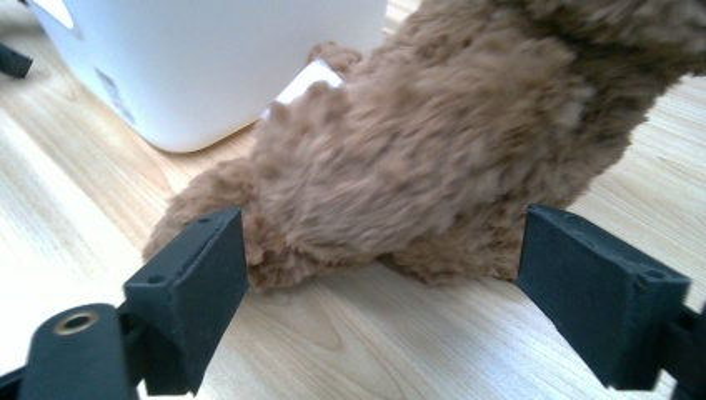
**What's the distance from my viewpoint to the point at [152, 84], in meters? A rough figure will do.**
0.21 m.

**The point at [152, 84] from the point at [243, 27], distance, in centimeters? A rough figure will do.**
7 cm.

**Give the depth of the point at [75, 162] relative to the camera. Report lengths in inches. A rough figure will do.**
10 in.

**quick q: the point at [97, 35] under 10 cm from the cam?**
No.

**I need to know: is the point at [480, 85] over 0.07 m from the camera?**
Yes.

